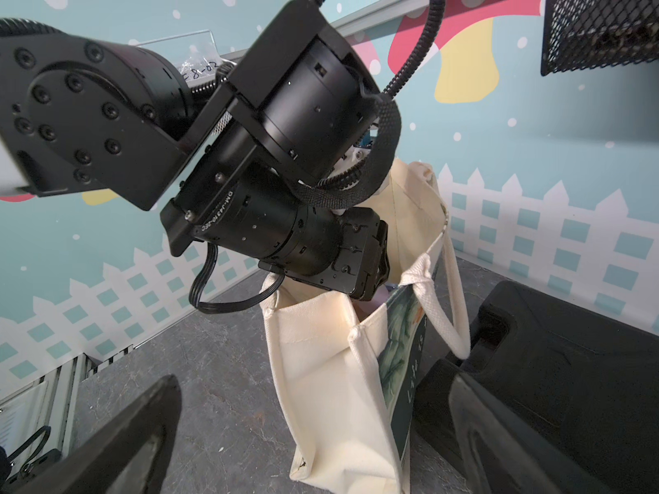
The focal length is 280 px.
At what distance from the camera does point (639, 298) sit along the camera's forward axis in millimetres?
408

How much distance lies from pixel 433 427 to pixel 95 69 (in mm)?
372

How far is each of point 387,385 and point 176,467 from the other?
1.103 feet

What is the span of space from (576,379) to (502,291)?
12.3 cm

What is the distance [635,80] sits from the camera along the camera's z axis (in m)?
0.321

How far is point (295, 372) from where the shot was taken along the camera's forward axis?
22.8cm

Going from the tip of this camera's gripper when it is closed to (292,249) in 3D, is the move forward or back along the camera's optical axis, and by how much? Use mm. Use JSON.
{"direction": "forward", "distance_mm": 94}

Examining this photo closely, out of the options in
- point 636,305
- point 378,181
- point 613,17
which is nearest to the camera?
point 378,181

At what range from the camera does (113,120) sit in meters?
0.113

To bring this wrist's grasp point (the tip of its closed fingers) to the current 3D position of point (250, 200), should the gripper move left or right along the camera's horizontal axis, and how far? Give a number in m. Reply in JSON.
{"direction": "left", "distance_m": 0.041}

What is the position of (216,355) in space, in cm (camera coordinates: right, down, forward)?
(-20.7, 18.3, 49.9)

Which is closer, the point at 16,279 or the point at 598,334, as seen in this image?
the point at 598,334

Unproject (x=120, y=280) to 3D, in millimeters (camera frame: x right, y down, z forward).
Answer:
(-449, 67, 572)

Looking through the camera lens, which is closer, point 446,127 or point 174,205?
point 174,205

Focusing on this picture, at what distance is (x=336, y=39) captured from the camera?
0.126m

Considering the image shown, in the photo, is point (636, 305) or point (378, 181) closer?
point (378, 181)

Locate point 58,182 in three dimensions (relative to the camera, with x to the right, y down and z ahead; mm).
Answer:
(-128, -28, 123)

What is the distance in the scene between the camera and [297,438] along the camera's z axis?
27.1 cm

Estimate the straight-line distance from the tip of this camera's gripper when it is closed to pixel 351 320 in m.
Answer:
0.092

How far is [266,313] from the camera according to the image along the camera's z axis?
197mm

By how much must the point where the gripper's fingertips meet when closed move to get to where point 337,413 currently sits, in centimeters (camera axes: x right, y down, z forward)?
(1.1, 9.7, 16.6)

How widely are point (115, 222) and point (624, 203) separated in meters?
0.826

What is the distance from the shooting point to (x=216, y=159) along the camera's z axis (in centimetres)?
14.3

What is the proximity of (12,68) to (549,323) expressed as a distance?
0.482 metres

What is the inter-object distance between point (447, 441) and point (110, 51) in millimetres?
380

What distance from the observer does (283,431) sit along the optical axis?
0.373 meters

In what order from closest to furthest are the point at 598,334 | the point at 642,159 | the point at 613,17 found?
the point at 613,17 → the point at 598,334 → the point at 642,159
